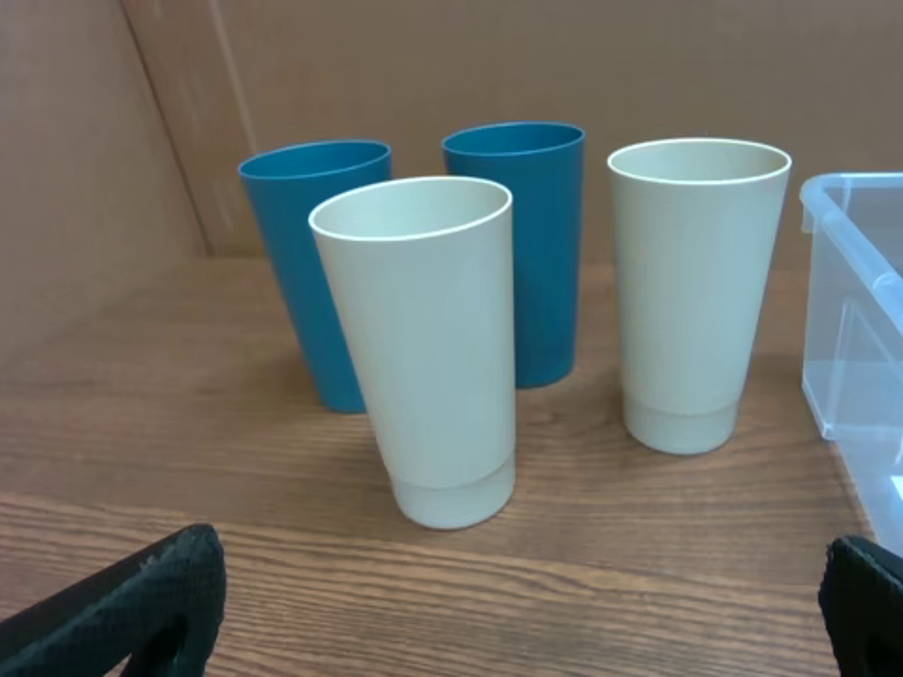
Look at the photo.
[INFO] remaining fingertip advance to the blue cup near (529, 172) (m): 0.287
